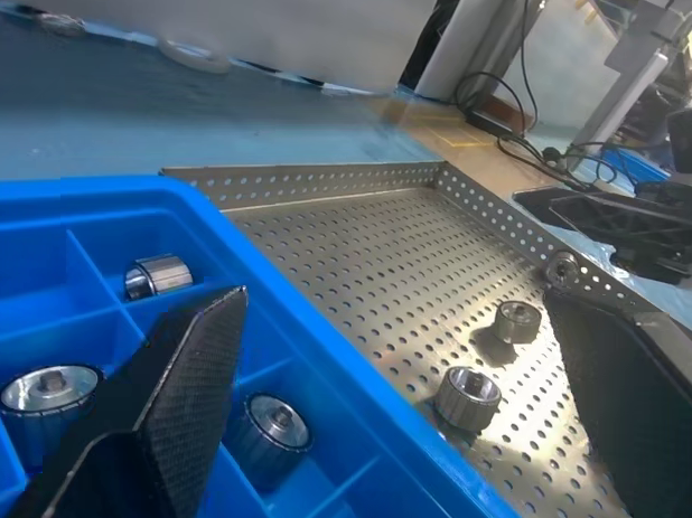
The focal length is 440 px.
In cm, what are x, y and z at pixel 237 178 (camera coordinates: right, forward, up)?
(-8.3, 33.9, 6.2)

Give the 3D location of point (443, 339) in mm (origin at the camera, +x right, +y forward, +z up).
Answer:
(72, 321, -59)

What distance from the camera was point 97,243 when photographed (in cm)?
21.9

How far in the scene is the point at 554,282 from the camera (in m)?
0.482

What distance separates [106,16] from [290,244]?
405 millimetres

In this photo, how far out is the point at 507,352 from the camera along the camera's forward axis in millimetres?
337

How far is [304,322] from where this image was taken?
7.78 inches

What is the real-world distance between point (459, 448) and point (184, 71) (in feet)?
1.785

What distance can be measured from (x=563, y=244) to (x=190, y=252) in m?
0.428

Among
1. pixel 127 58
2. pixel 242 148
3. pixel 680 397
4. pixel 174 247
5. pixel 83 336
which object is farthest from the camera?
pixel 127 58

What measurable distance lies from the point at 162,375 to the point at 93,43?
595mm

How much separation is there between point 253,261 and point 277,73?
57.8cm

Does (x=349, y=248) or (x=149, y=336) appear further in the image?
(x=349, y=248)

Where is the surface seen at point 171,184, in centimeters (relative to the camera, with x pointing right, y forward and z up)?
(-9.6, 24.2, 4.2)

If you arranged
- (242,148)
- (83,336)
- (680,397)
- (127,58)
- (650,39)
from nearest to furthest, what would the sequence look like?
(680,397), (83,336), (242,148), (127,58), (650,39)

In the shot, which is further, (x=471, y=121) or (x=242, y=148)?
(x=471, y=121)

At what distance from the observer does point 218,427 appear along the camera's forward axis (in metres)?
0.084

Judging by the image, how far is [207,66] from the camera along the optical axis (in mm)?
590

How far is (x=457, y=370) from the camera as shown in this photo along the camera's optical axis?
0.263 m

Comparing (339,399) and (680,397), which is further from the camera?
(339,399)

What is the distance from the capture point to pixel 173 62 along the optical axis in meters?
0.572

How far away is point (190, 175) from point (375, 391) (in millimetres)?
211

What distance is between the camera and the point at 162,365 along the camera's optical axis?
0.217 ft
